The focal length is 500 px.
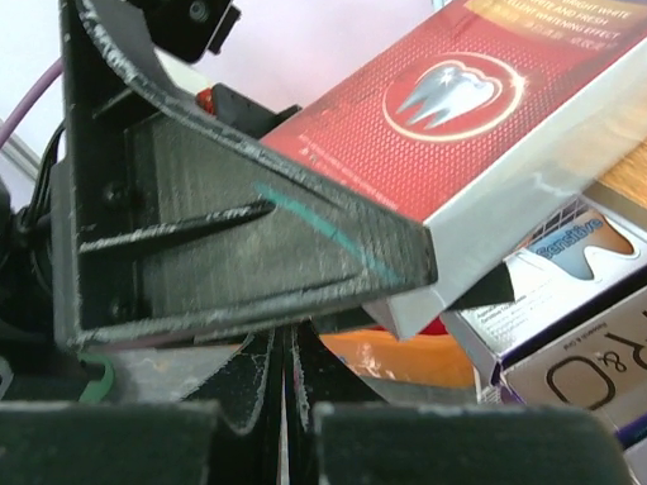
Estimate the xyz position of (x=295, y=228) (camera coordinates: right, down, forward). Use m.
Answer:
(-0.006, -0.003, 0.103)

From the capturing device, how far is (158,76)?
121mm

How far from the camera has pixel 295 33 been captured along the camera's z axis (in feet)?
1.70

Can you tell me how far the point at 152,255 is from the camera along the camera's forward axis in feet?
0.39

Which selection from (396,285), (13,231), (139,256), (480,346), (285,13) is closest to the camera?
(396,285)

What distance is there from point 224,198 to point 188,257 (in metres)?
0.02

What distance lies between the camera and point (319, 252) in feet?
0.33

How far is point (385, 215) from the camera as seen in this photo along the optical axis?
3.74 inches

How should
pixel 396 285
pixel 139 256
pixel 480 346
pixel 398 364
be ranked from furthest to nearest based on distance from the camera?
pixel 398 364 > pixel 480 346 > pixel 139 256 > pixel 396 285

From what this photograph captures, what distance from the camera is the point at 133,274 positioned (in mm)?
121

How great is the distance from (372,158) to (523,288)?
0.18 m

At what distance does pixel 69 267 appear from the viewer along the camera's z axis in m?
0.11

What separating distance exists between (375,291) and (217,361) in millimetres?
590

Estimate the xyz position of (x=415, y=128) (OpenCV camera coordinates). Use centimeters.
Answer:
(2.2, -2.8, 12.3)

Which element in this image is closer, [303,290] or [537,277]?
[303,290]

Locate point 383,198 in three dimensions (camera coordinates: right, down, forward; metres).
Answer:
(0.013, -0.010, 0.113)

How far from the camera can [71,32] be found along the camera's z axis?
12.5 cm

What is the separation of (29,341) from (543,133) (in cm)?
20.8

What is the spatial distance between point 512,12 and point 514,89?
32mm

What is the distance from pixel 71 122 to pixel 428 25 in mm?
102

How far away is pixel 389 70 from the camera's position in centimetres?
14.0

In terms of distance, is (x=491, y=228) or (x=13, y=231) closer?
(x=491, y=228)
